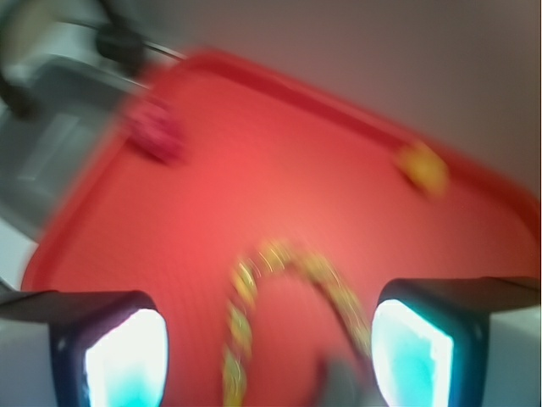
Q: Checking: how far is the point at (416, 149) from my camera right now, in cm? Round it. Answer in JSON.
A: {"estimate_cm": 26}
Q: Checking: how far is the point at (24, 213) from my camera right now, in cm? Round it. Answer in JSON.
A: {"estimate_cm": 25}
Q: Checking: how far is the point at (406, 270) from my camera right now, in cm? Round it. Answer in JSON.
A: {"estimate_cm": 23}
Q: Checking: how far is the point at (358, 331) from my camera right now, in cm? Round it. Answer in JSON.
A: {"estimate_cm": 22}
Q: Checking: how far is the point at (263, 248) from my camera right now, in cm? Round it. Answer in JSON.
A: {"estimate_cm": 24}
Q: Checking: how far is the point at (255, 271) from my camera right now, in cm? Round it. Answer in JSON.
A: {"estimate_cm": 23}
